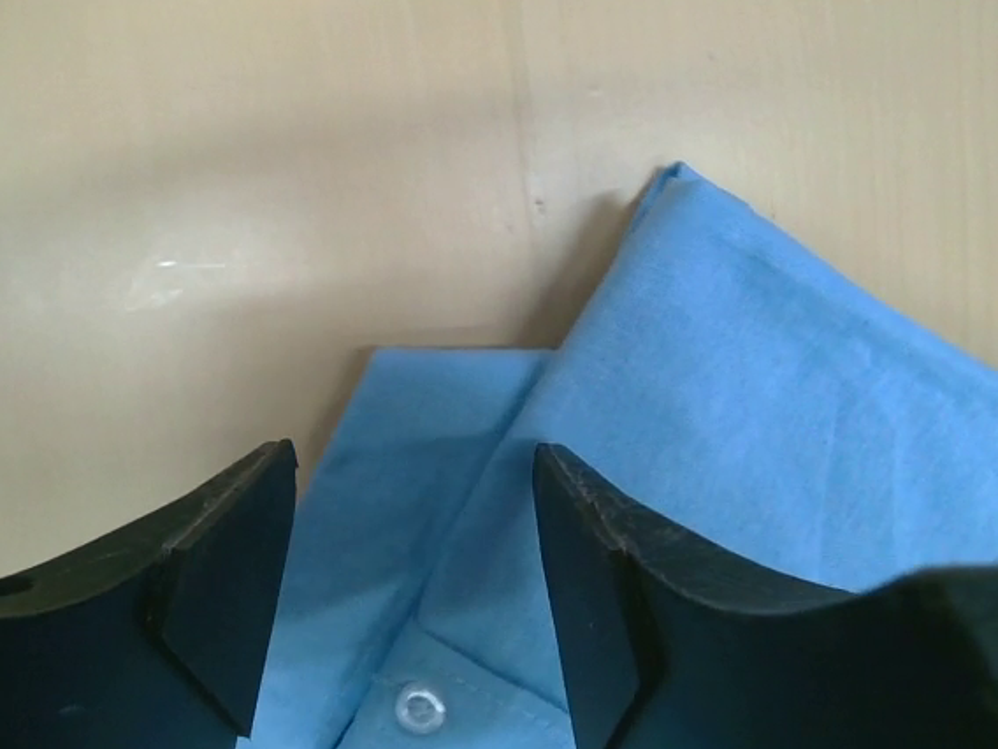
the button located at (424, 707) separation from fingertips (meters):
0.059
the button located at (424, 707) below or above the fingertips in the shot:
below
